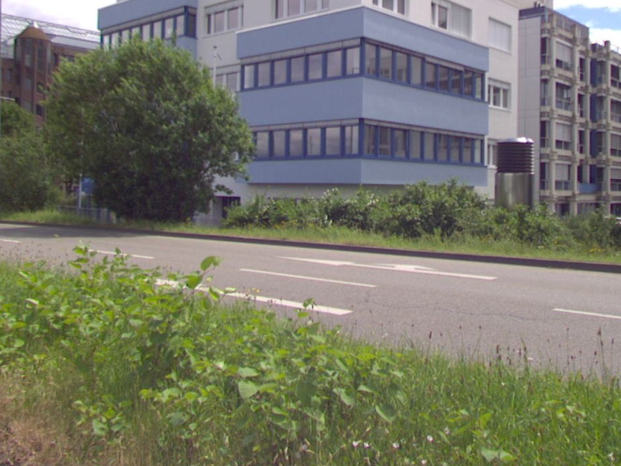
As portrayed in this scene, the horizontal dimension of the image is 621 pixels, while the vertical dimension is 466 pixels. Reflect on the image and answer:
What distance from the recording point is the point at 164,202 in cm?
2191

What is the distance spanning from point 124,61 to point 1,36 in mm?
11981

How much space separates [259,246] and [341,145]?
15943 mm

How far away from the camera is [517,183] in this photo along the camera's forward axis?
75.3 feet

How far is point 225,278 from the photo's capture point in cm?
1079

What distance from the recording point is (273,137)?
114 feet

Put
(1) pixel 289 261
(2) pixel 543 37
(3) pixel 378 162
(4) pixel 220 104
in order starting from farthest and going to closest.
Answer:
1. (2) pixel 543 37
2. (3) pixel 378 162
3. (4) pixel 220 104
4. (1) pixel 289 261

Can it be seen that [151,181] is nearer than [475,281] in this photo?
No

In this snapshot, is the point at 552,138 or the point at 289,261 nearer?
the point at 289,261

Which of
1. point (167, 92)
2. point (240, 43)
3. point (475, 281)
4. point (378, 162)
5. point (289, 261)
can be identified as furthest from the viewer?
point (240, 43)

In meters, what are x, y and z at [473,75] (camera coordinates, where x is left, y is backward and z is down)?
(-9.31, -37.36, -8.69)

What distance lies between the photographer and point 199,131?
2144 cm

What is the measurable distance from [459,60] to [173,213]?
20.6 meters

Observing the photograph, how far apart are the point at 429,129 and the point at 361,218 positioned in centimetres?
1250

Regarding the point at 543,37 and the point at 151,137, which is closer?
the point at 151,137

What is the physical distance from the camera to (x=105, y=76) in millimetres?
21339

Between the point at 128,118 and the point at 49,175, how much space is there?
8.75m

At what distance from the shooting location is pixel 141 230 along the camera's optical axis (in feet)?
67.3

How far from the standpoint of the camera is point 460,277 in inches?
411

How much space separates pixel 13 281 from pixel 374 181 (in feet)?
80.6

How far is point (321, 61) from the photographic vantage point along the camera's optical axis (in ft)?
105

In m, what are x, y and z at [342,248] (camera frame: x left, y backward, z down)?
(-0.69, -14.69, 0.31)

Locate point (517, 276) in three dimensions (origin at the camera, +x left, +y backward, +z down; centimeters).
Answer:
(-318, -1031, 64)
